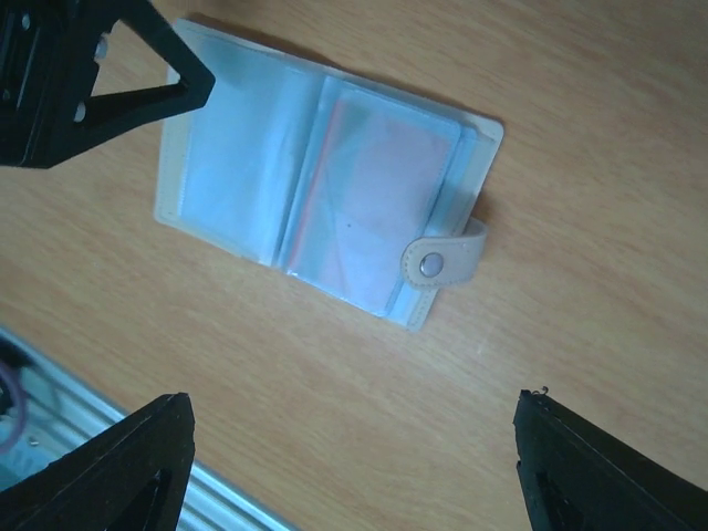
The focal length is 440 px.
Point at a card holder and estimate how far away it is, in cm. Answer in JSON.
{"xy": [313, 170], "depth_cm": 20.2}
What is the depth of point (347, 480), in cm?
26.7
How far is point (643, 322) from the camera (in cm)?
18.9
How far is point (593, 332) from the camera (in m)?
0.197
